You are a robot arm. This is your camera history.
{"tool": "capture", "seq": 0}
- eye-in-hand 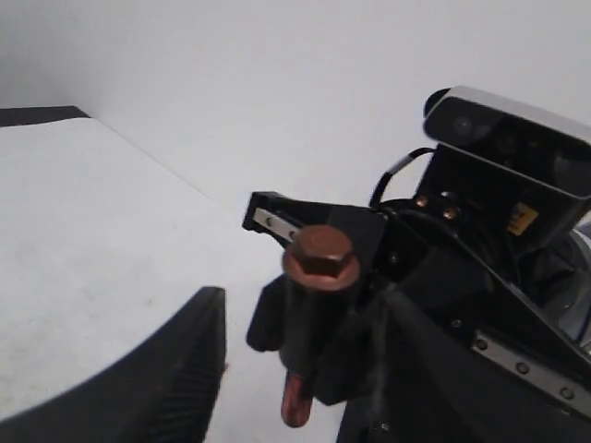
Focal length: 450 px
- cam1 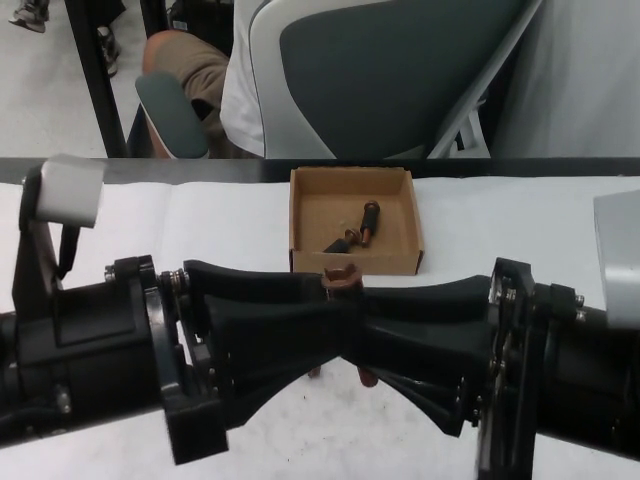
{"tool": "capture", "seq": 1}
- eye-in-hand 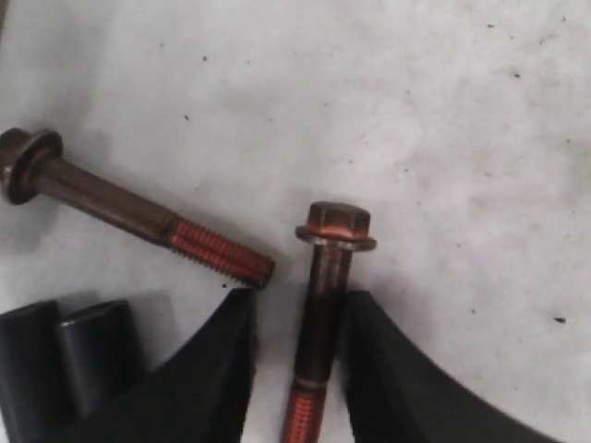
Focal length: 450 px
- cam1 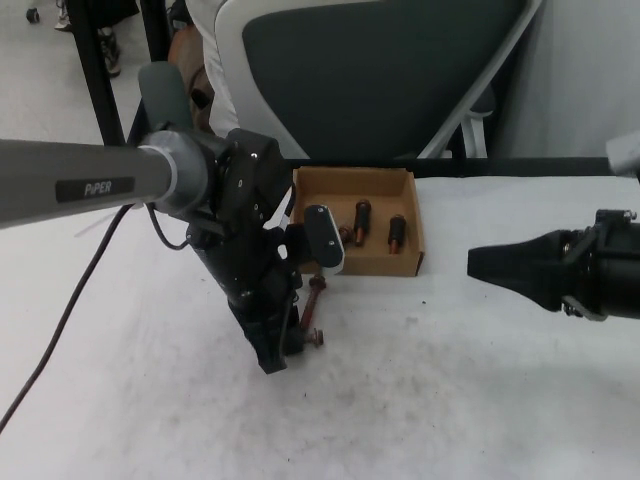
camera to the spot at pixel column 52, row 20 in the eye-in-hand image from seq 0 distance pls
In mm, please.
802mm
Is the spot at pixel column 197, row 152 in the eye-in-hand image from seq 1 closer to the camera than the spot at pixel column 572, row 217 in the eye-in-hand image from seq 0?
Yes
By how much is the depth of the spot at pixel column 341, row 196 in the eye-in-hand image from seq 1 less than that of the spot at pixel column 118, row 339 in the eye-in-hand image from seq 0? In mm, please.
325mm
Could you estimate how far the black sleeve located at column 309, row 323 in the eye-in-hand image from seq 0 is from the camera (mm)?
121mm
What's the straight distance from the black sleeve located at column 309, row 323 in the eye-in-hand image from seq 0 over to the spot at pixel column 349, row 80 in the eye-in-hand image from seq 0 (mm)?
579mm
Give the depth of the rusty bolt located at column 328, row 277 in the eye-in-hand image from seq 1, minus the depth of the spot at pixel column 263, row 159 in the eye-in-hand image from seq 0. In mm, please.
-641mm
